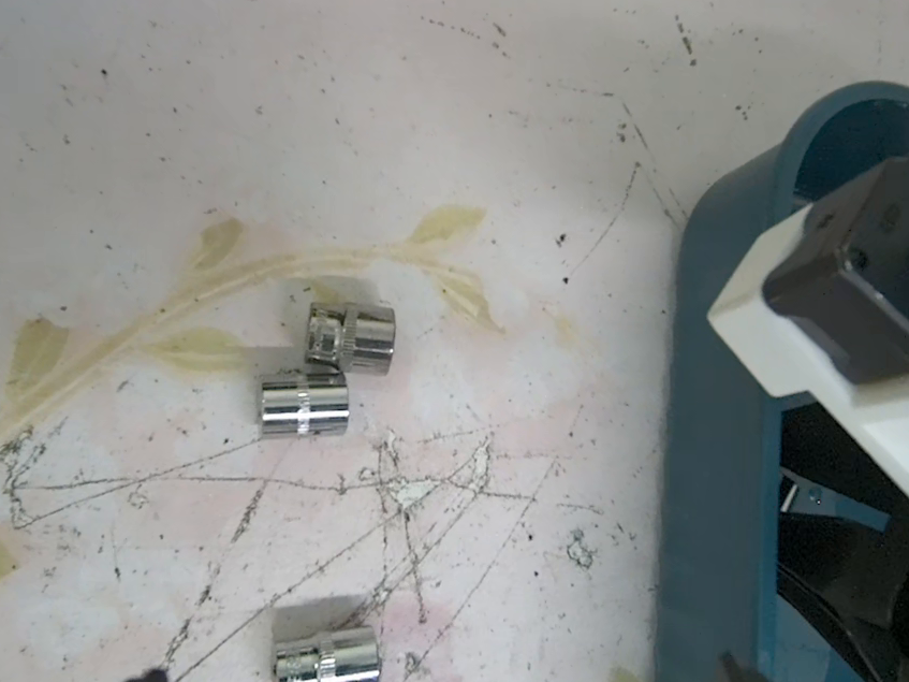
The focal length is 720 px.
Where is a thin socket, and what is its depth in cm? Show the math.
Position in the image: (352, 332)
Edge pixels: (307, 333), (394, 340)
Apparent span = √((394 - 307)² + (340 - 333)²) = 87 px
Real span ≈ 2.5 cm
Depth = focal length · real span / apparent span = 720 · 2.5 / 87 = 20.7 cm
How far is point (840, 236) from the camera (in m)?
0.141
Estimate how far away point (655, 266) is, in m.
0.271
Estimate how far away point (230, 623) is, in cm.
21.0
